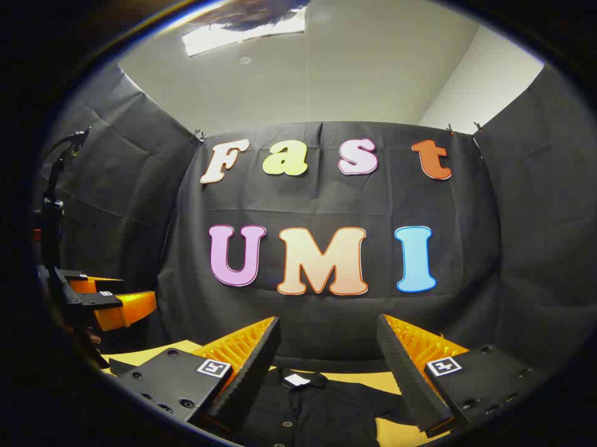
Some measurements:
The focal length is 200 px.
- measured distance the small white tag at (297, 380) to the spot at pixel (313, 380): 4.6 centimetres
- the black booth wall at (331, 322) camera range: 67.9 centimetres
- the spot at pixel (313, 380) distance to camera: 42.0 centimetres
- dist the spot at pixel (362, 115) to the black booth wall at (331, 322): 286.0 centimetres
